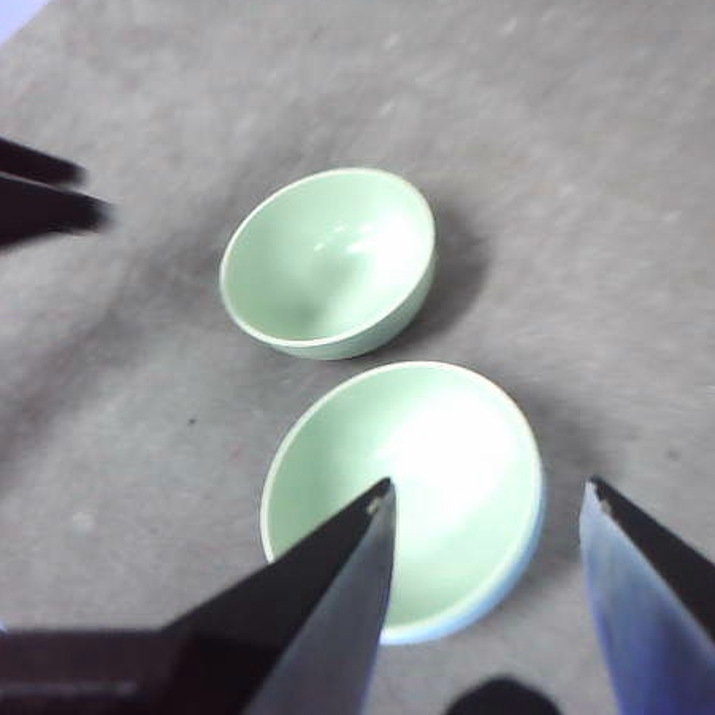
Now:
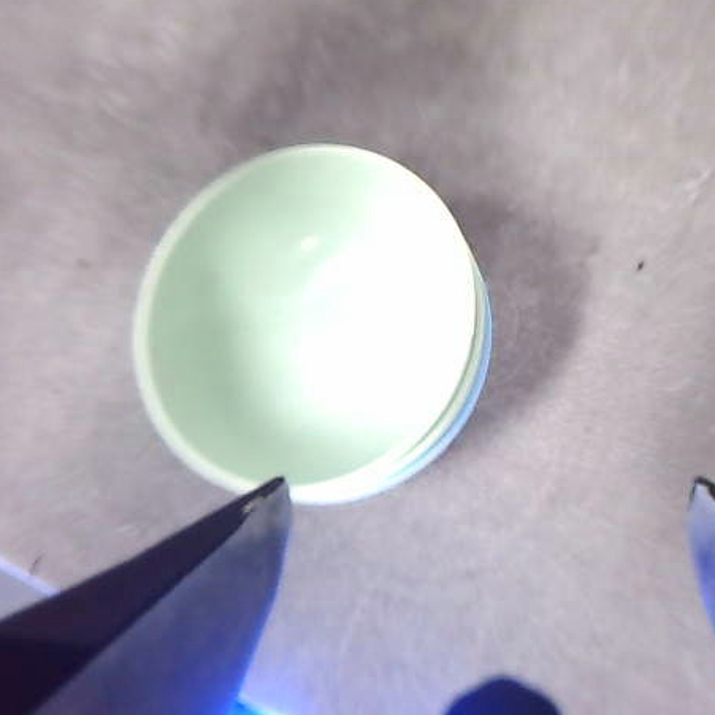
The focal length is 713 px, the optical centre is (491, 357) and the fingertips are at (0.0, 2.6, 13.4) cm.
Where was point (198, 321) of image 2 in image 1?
[309, 481]
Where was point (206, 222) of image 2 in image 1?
[326, 411]
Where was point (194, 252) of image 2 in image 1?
[314, 432]
